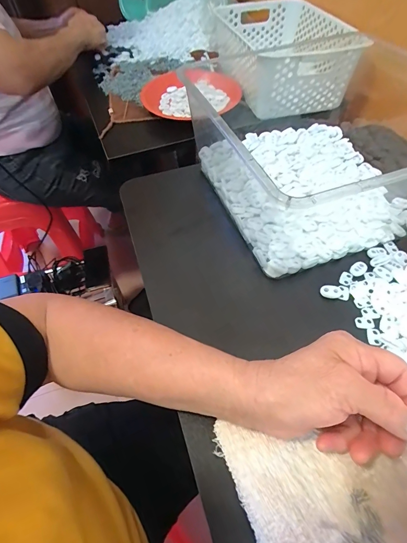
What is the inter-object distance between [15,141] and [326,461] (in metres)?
0.89

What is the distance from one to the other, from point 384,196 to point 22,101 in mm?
810

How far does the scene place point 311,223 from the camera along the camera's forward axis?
1.319ft

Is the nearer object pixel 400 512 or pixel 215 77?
pixel 400 512

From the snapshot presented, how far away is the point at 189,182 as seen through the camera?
1.573 ft

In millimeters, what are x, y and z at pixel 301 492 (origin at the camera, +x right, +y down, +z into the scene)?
(74, 168, 235)

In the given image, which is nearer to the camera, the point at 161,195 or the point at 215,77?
the point at 161,195

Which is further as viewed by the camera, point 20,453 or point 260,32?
point 260,32

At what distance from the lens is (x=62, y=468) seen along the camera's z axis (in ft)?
0.84

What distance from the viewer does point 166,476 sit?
1.566 ft

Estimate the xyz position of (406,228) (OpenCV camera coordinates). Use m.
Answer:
(0.266, -0.057, 0.407)

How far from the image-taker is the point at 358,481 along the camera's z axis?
0.24m

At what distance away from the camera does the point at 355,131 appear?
0.53 meters

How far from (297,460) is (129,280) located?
117.5cm

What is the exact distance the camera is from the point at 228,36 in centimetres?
72.9

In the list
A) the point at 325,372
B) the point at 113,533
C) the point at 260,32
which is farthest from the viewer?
the point at 260,32

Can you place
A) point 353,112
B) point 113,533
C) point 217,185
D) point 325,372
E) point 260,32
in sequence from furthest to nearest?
1. point 260,32
2. point 353,112
3. point 217,185
4. point 113,533
5. point 325,372

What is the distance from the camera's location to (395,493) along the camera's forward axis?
0.768 feet

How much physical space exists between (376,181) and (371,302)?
0.492 feet

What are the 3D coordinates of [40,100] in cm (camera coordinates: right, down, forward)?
(-44.3, -46.3, 80.6)

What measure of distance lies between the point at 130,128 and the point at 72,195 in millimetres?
337

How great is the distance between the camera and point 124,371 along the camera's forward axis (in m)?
0.26

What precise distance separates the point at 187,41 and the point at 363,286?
2.802ft
